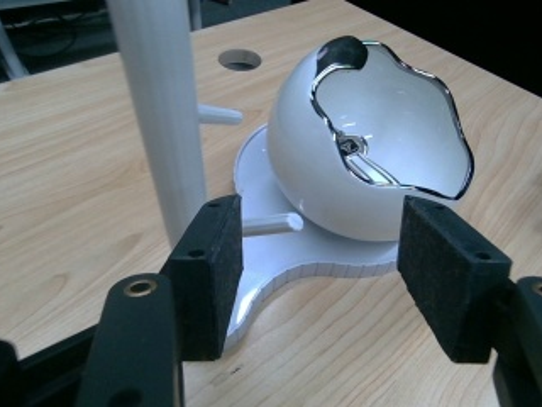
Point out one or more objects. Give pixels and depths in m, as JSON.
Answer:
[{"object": "white bowl", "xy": [366, 160], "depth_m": 0.252}, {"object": "upright post", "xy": [160, 109], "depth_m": 0.112}, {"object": "short peg", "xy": [270, 224], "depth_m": 0.137}]

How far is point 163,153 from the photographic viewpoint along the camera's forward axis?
4.88 inches

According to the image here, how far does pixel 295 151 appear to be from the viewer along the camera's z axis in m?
0.199

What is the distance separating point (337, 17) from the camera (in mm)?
517

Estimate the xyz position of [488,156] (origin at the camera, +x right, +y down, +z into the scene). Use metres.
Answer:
(0.209, -0.045, 0.342)

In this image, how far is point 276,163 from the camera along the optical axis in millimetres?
220

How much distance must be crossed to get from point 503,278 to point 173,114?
97 mm

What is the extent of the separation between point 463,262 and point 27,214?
284 millimetres

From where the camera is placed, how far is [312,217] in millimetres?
221

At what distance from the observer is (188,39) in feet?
0.350

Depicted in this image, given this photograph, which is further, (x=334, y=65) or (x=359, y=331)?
(x=359, y=331)

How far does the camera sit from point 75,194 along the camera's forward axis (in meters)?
0.279

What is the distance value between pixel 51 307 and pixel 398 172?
0.806 ft

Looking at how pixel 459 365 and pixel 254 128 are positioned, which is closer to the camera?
pixel 459 365

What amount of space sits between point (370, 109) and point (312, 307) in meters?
0.150

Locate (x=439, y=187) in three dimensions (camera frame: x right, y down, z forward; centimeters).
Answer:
(11.1, -1.1, 23.6)

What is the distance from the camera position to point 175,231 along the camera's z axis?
15.5cm

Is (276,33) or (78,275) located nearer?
(78,275)
